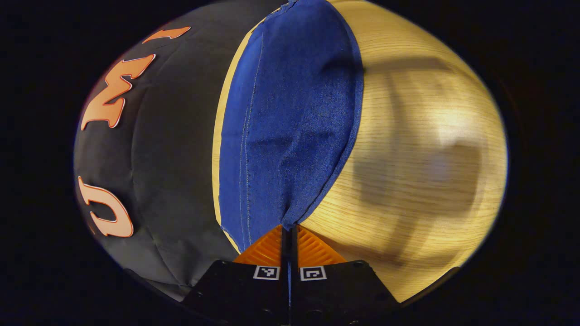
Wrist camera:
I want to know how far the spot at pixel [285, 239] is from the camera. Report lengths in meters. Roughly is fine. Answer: 0.11 m
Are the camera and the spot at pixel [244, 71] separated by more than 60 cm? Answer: no
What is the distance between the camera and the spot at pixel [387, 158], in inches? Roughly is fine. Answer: 3 in
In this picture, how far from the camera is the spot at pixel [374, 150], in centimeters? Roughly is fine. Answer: 9 cm
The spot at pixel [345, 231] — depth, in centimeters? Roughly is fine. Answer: 11 cm
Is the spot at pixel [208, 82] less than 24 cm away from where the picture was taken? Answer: no
